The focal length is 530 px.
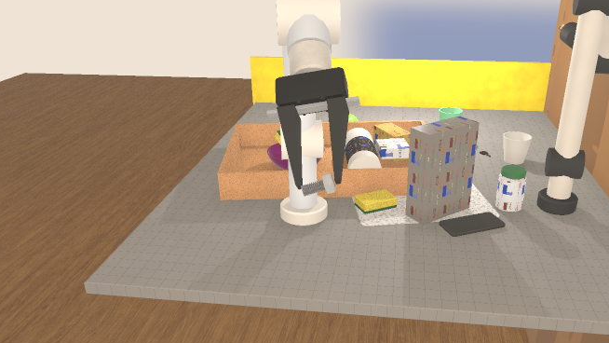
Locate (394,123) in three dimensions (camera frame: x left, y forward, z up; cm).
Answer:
(-28.9, 171.2, 15.4)

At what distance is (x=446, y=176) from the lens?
1.221 m

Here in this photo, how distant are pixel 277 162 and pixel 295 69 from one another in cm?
74.4

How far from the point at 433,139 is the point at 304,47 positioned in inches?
19.24

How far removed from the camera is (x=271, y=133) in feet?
5.669

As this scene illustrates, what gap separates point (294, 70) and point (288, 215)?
0.545m

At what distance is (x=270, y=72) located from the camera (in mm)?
2175

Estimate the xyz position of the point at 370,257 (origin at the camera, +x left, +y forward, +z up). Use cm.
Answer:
(-13.9, 111.5, -18.2)

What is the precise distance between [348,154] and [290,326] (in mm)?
990

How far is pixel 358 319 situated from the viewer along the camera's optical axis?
7.213ft

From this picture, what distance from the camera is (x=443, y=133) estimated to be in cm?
116.8

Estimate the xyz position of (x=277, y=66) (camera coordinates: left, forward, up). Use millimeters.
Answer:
(104, 2160, 417)

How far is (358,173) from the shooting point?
4.455 feet

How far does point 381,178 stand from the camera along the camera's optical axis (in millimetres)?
1363

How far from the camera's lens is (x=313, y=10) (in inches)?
31.27

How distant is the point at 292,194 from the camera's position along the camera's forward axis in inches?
49.30
